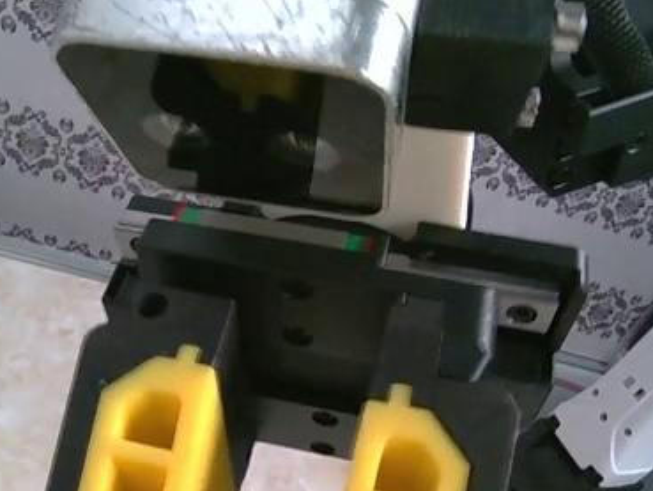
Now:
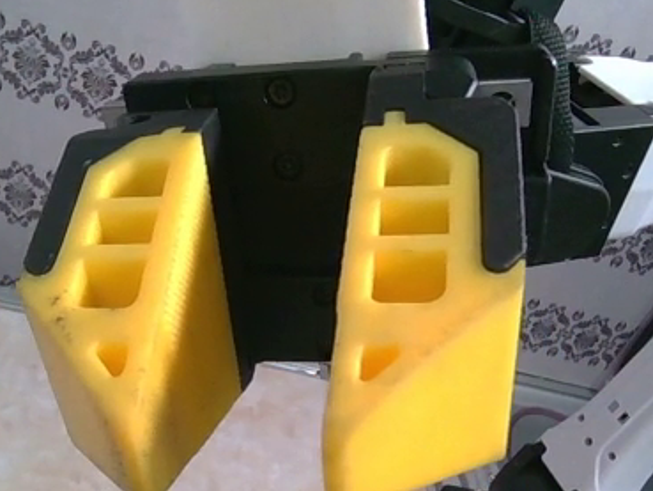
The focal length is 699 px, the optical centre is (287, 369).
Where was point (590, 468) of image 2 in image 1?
[605, 444]
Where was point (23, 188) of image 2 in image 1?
[35, 136]
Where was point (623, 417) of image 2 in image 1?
[639, 393]
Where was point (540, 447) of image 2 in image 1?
[553, 421]
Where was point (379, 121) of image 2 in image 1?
moved
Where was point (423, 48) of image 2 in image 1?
moved
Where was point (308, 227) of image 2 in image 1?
moved
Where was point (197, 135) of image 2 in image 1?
moved
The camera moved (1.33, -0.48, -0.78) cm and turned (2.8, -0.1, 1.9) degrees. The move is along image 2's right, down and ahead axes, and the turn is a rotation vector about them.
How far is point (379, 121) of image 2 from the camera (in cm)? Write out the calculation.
In image 1: it moved, so can't triangulate
Depth by eye: about 11.9 cm
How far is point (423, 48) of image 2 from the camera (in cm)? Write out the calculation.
In image 1: it moved, so can't triangulate
Depth by eye: about 14.7 cm
